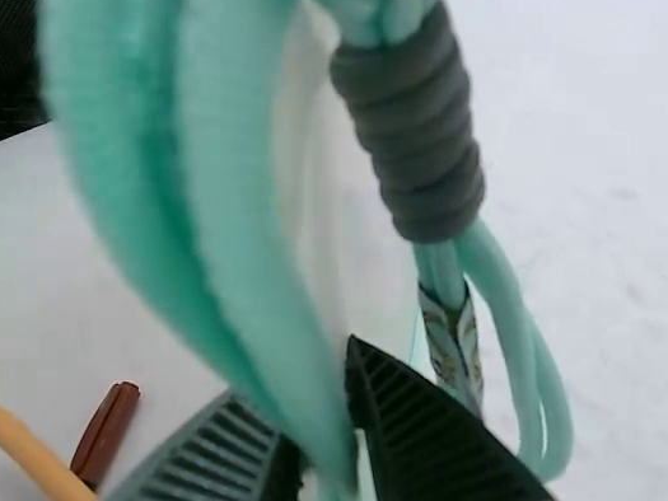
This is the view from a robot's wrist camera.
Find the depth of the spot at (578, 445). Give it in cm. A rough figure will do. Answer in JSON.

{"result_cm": 20}

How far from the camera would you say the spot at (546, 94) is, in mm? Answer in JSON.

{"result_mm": 277}

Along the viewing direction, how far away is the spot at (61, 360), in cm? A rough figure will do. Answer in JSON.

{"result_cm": 24}

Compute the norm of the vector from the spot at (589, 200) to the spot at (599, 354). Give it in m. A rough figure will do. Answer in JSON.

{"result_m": 0.07}

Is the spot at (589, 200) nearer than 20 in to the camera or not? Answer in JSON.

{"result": true}

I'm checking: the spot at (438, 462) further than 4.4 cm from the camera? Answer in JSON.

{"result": true}

